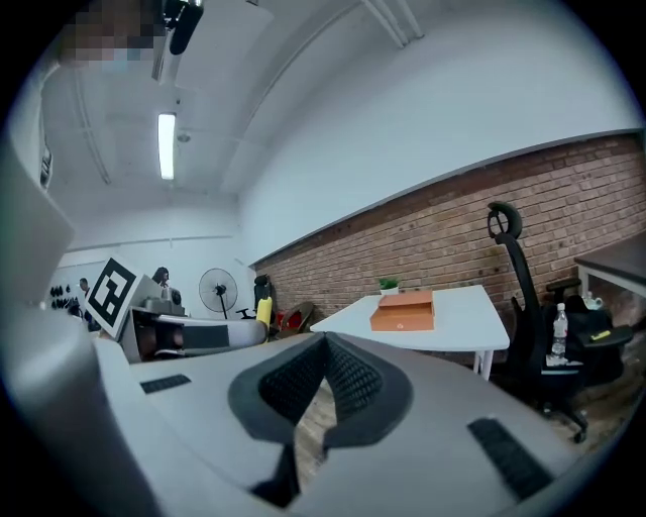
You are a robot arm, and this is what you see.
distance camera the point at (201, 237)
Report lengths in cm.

267.6 cm.

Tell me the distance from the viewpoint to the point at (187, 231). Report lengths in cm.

248.7 cm.

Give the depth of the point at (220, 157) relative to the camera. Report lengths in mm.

2140 mm.

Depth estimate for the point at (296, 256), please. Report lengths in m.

2.065 m.

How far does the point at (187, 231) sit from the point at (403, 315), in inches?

148.2 in.

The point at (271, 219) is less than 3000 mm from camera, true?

Yes.

